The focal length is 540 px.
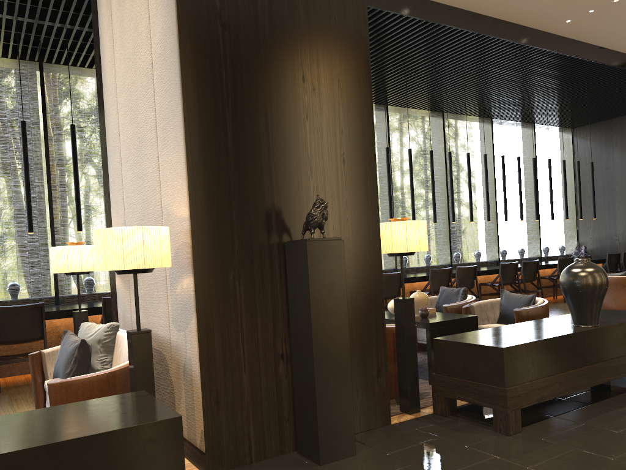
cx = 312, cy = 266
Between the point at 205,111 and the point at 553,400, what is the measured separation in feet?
9.93

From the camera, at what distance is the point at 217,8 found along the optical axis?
9.58 ft

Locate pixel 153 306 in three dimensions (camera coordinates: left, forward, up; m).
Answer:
(1.06, 3.60, -0.26)

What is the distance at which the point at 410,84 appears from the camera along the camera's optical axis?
9.28 metres

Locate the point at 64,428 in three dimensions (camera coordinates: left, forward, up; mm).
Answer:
(950, 2069, -617)

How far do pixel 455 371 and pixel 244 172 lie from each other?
6.03 feet

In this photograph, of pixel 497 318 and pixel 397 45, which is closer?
pixel 497 318

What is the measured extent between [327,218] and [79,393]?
161 centimetres

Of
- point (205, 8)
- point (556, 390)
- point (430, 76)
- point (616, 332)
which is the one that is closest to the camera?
point (205, 8)

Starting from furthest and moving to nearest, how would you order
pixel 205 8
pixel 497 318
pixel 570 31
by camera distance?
pixel 570 31 > pixel 497 318 > pixel 205 8

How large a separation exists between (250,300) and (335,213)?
0.77 metres

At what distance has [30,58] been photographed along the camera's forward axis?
282 inches

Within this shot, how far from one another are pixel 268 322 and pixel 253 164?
0.88 meters

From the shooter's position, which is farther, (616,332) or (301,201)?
(616,332)

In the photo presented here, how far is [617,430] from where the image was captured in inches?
124

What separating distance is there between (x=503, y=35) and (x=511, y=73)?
1757 mm

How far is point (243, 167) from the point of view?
2.98 m

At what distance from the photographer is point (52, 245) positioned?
7294 millimetres

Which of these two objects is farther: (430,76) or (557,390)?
(430,76)

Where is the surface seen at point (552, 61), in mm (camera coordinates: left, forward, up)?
(-3746, 8472, 3215)

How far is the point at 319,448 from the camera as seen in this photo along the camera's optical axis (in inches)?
113

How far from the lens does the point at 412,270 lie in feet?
35.4

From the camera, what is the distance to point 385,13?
21.2ft
